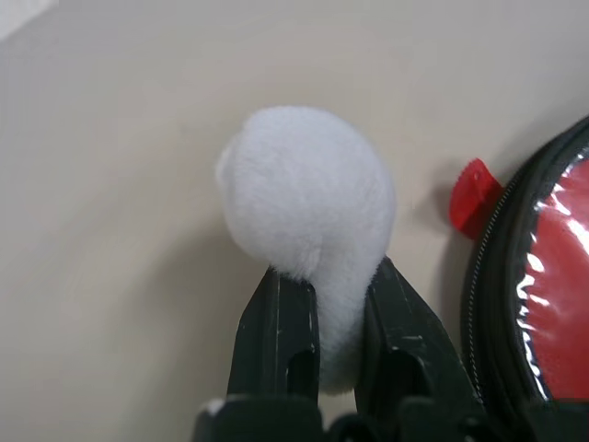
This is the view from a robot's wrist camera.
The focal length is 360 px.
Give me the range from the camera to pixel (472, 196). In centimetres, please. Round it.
It's roughly 14 centimetres from the lens.
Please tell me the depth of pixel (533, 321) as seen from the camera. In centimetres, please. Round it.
Roughly 11 centimetres.
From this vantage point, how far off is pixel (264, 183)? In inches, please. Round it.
That's 3 inches.
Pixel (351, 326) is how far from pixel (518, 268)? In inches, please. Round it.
Estimated: 3 inches.
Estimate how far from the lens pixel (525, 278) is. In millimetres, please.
Somewhere near 118 millimetres.
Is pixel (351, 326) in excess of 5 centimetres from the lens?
yep
